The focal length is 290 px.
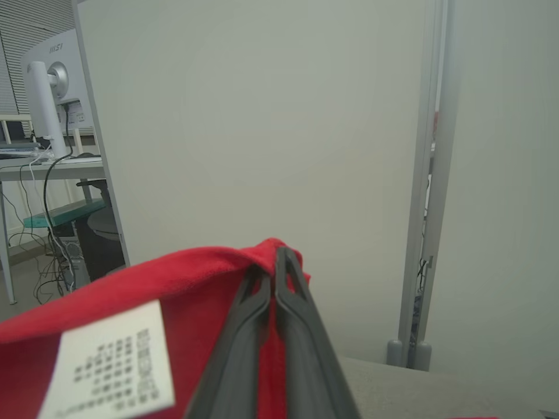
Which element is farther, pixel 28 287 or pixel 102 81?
pixel 28 287

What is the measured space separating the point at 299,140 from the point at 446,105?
33.1cm

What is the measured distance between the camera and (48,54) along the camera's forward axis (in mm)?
1079

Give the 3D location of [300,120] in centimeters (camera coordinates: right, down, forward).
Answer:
(5.3, -22.3, 72.7)

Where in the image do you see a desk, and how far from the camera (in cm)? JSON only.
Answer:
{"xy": [39, 171], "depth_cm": 110.2}

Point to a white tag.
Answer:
(111,361)

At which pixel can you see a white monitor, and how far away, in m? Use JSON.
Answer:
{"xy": [52, 75], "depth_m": 1.079}

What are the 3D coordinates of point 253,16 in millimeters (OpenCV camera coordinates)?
(-64, -467, 692)

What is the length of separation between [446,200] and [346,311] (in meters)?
0.39

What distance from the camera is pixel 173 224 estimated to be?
36.89 inches

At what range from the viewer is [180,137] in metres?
0.84

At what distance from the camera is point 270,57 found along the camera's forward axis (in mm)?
707

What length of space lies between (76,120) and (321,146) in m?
1.05

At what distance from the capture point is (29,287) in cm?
179.7

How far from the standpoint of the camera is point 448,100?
615mm

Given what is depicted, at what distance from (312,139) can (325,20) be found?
264 mm

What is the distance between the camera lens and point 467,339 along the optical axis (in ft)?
2.42

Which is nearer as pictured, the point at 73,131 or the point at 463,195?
the point at 463,195

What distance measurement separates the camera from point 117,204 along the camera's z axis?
3.239 ft

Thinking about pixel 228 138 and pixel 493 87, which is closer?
pixel 493 87
